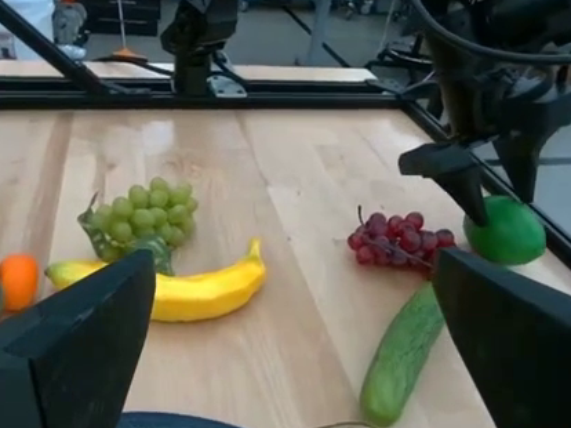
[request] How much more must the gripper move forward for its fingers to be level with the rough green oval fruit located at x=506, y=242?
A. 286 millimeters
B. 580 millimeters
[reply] A.
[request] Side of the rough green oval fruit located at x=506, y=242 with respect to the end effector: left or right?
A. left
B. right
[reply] B.
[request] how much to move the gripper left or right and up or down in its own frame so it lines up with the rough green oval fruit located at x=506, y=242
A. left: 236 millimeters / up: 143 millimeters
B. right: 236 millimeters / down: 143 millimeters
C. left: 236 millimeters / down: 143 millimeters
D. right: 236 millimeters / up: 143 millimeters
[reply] B.
